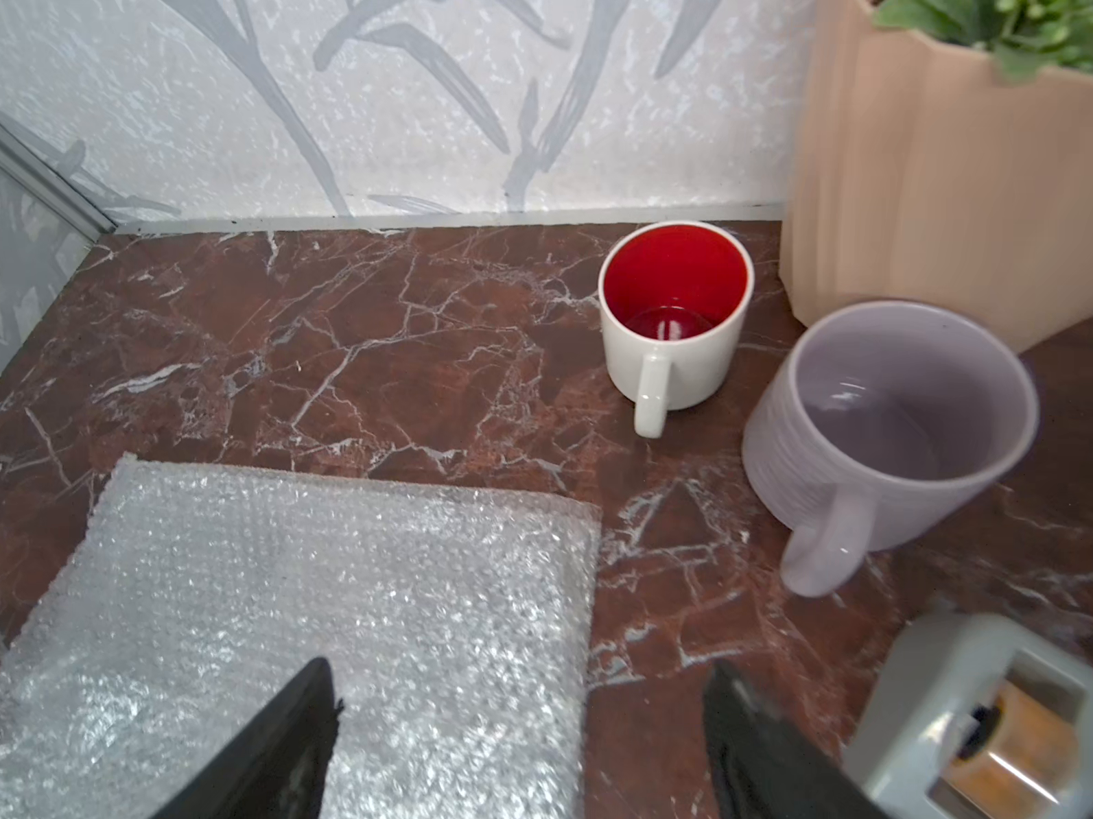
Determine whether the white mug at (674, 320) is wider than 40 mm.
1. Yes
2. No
1
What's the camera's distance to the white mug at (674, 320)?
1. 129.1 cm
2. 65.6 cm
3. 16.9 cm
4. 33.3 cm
4
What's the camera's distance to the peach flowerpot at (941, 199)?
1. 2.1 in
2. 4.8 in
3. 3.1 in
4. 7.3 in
4
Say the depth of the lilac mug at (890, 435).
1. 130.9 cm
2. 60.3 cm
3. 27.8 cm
3
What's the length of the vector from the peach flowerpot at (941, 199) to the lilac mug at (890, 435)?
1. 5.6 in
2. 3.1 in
1
